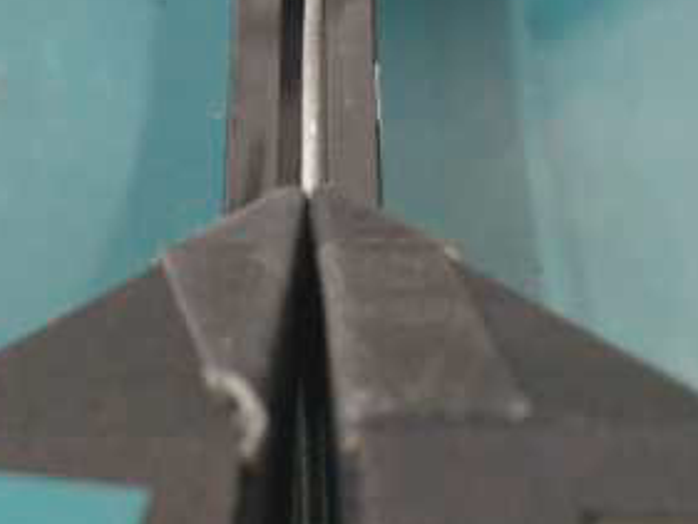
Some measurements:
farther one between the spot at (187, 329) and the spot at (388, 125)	the spot at (388, 125)
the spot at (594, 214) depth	9.8 inches
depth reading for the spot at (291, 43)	8.5 inches
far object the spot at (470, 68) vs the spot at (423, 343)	the spot at (470, 68)
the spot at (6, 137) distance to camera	9.7 inches
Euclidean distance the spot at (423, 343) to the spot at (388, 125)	6.3 inches
